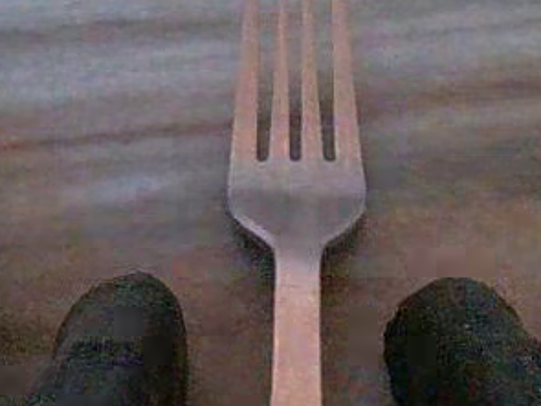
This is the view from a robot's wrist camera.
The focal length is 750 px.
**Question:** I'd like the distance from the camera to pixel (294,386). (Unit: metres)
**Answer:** Pixel (294,386) sits about 0.090 metres away.

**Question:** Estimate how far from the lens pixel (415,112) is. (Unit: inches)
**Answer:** Pixel (415,112) sits about 5.3 inches away.

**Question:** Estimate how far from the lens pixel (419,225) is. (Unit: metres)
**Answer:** Around 0.118 metres.

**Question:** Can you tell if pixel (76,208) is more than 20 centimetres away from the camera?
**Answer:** nope

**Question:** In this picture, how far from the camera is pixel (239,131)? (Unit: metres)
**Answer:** 0.133 metres, roughly.

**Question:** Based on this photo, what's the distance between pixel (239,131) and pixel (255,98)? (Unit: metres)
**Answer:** The distance is about 0.010 metres.

